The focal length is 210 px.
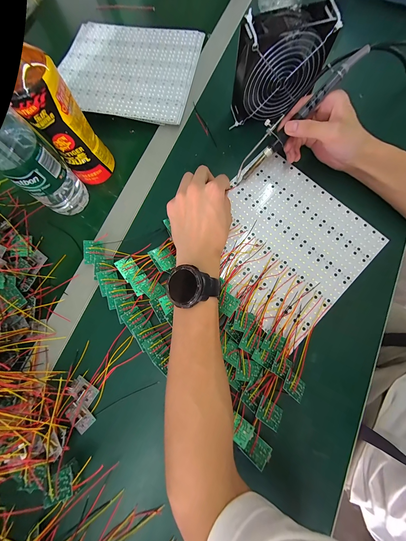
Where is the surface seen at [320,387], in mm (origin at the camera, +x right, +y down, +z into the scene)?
(162, 162, 295)

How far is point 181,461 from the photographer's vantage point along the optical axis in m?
0.204

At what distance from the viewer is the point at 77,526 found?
0.253 m

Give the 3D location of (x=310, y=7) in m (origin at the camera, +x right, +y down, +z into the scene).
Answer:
(0.134, -0.328, 0.265)

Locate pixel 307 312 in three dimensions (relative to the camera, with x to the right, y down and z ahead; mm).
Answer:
(148, 59, 301)

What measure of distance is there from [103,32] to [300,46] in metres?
0.407

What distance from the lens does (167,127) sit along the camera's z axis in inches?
14.68

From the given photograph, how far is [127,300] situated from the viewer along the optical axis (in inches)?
11.72

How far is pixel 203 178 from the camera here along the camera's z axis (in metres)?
0.278

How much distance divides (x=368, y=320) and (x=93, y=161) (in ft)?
1.610

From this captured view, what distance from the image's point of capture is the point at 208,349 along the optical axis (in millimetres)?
231

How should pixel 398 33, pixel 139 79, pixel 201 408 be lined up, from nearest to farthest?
pixel 201 408 < pixel 139 79 < pixel 398 33

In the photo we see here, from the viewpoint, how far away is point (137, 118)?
1.198 ft

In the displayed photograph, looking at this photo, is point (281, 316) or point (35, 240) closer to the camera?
point (281, 316)

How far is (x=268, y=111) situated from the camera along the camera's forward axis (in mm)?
351

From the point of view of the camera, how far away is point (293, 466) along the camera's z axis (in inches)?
10.59

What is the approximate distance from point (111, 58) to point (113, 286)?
44.0 centimetres

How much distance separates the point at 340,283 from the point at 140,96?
455 millimetres

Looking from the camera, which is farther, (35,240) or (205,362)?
(35,240)

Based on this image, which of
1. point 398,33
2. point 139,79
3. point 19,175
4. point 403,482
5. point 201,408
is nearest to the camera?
point 201,408

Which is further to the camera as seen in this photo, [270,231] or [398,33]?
[398,33]

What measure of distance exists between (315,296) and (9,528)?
0.464 meters

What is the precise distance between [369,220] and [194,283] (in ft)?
0.963
